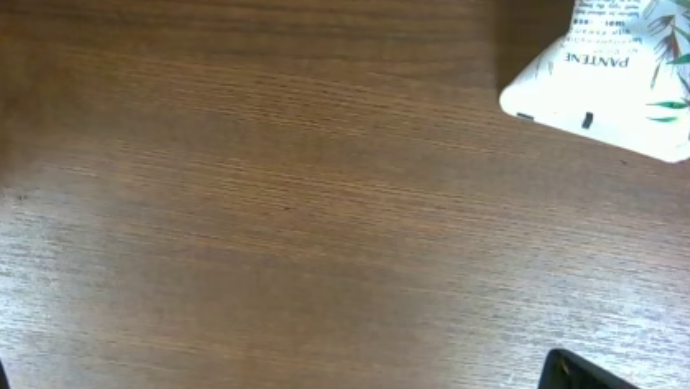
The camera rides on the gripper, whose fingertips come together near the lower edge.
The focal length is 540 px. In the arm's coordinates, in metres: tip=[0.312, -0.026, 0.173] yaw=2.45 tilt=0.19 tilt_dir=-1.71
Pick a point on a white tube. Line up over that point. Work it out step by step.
White tube: at (615, 45)
Where the gripper would land: (312, 155)
Offset right in the picture ≈ 0.110 m
Offset up in the picture ≈ 0.057 m
Picture right, in the arm's axes = (cos(yaw), sin(yaw)) = (cos(2.45), sin(2.45)) = (-0.770, 0.638)
Picture up, in the arm's axes = (-sin(yaw), cos(yaw)) = (-0.638, -0.770)
Move = offset right · picture right + offset up · picture up = 0.110 · (-0.770, 0.638) + 0.057 · (-0.638, -0.770) = (-0.121, 0.026) m
New position = tip + move = (0.312, -0.026) + (-0.121, 0.026) = (0.191, 0.000) m
Distance to move = √((-0.121)² + 0.026²) = 0.124 m
Lined up to begin with (within 0.02 m)? 0.124 ≥ 0.02, so no
